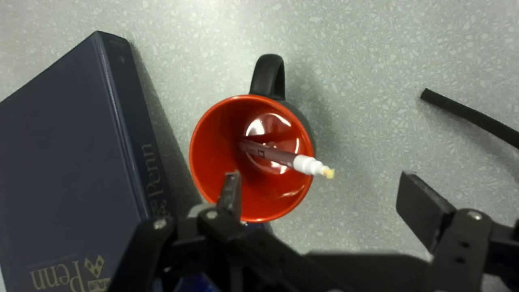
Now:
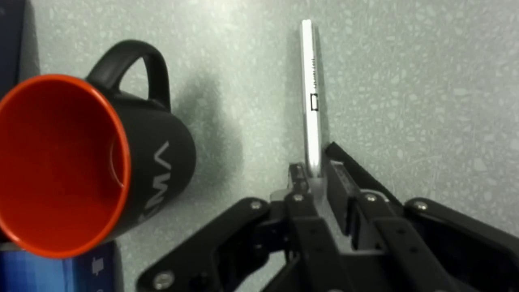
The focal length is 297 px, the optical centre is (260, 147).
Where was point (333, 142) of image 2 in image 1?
[426, 89]
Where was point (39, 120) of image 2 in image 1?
[213, 133]
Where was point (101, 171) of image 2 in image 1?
[243, 161]
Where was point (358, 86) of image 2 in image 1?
[437, 39]
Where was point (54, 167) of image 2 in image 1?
[221, 165]
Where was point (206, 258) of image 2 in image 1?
on the gripper
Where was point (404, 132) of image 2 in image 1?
[484, 65]
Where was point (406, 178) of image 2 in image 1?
[492, 101]
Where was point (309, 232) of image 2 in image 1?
on the gripper
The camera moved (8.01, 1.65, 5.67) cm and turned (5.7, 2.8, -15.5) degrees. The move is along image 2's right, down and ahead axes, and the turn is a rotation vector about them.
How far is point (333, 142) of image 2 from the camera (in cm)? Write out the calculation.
Match in image 1: (426, 89)
Lens distortion: small
Without the rotation = (426, 89) rotated by (-5.7, -2.8, 15.5) degrees = (412, 163)
Parallax in x = 412 − 333 = 79 px
Pixels from centre = 412 − 260 = 152 px
Depth = (focal length × move right − pixels from centre × move ahead) / parallax = (297 × 8.01 − 152 × 5.67) / 79 = (2378.97 − 861.84) / 79 = 1517.13 / 79 = 19.2 cm
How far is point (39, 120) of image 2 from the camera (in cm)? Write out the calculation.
Match in image 1: (213, 133)
Lens distortion: small
Without the rotation = (213, 133) rotated by (-5.7, -2.8, 15.5) degrees = (200, 148)
Parallax in x = 200 − 39 = 161 px
Pixels from centre = 200 − 260 = -60 px
Depth = (focal length × move right − pixels from centre × move ahead) / parallax = (297 × 8.01 − (-60) × 5.67) / 161 = (2378.97 − (-340.2)) / 161 = 2719.17 / 161 = 16.9 cm
